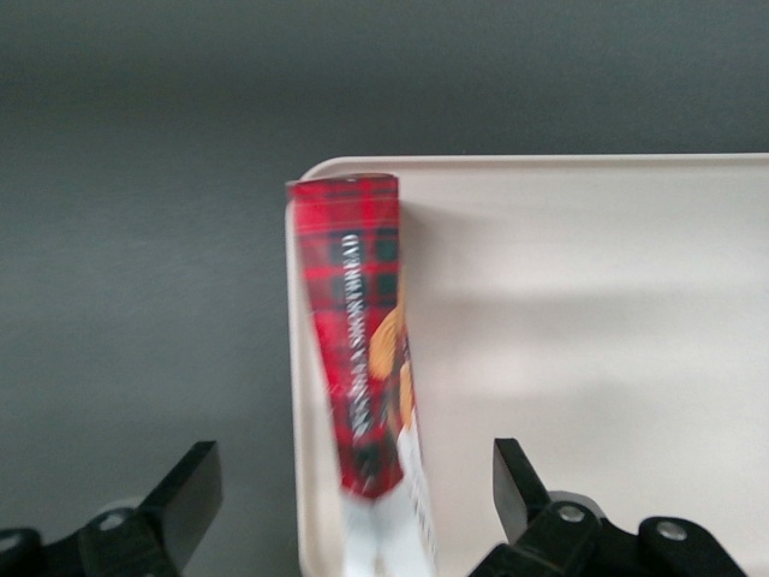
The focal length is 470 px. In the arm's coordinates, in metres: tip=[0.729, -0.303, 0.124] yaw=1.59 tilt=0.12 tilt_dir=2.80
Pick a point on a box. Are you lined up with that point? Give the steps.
Box: at (362, 325)
Going straight down, the gripper lands at: (355, 415)
Gap right in the picture ≈ 0.003 m
Gap up in the picture ≈ 0.039 m
Picture right, in the arm's axes = (cos(yaw), sin(yaw)) = (cos(1.59), sin(1.59)) = (-0.019, 1.000)
Picture up, in the arm's axes = (-sin(yaw), cos(yaw)) = (-1.000, -0.019)
Move = gap right × picture right + gap up × picture up = 0.003 × (-0.019, 1.000) + 0.039 × (-1.000, -0.019) = (-0.039, 0.002) m
New position = tip + move = (0.729, -0.303) + (-0.039, 0.002) = (0.690, -0.301) m
Distance to move = √((-0.039)² + 0.002²) = 0.039 m
Lined up (within 0.02 m)? 0.039 ≥ 0.02, so no
